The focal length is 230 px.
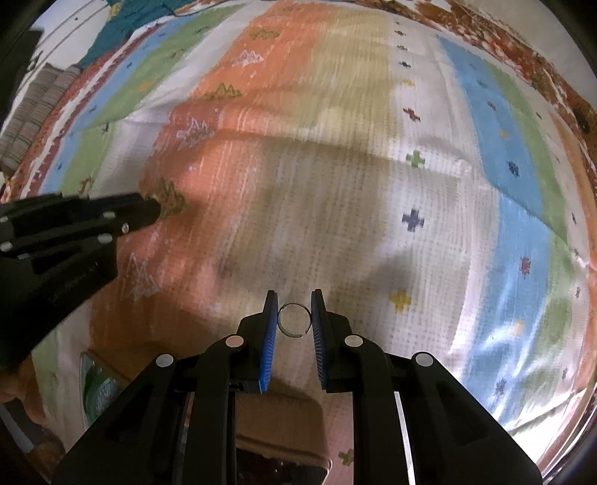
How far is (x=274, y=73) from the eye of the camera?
196 mm

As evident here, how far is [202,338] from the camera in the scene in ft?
0.459

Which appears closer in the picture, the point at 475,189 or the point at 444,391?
the point at 444,391

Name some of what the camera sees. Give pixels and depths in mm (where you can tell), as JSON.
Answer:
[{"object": "thin silver ring", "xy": [293, 319]}, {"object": "tan jewelry box", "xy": [276, 421], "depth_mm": 116}, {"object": "cloth", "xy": [428, 261], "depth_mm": 142}, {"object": "folded striped fabric", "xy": [33, 111]}]

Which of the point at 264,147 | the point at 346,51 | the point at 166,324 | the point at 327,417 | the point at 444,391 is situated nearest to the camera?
the point at 444,391

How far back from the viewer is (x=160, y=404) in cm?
4.5

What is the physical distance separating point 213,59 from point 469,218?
333mm

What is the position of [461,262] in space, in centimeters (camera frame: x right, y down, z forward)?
(12.1, 1.4, 13.9)

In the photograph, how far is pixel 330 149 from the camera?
6.54 inches

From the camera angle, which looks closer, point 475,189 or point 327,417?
point 327,417

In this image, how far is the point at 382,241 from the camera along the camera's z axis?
14.8cm

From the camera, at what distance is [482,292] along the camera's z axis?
0.438 feet

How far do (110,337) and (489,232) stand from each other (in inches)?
12.73

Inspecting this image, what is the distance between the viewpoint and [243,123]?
177 millimetres

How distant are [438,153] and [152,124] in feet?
0.912

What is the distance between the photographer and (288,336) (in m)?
0.139

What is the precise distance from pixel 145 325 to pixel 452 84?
423 mm

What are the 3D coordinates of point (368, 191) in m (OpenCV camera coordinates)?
(0.050, -0.038, 0.156)
